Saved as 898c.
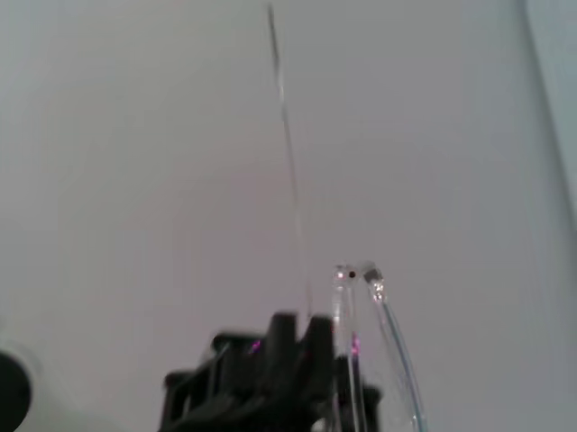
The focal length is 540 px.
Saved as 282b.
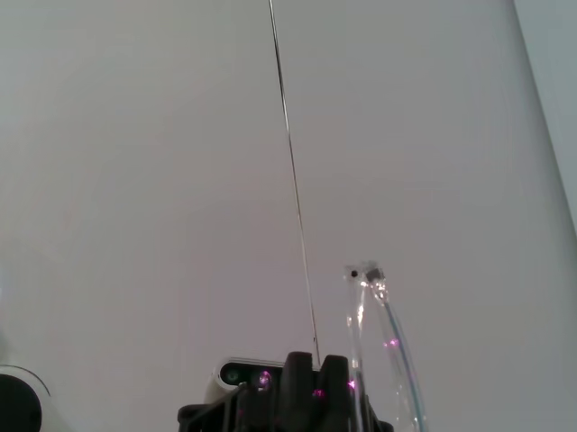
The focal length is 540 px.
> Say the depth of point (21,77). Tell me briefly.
70.6cm or so.
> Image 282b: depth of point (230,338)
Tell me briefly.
Roughly 67.9cm from the viewpoint.
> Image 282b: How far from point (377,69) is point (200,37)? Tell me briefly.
Close to 24.0cm.
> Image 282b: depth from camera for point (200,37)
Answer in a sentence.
I'd estimate 72.7cm.
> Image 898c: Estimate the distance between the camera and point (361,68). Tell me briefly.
Depth: 72.2cm.
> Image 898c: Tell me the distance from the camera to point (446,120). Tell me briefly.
72.7cm, roughly.
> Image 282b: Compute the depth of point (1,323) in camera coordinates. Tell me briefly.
66.2cm, roughly.
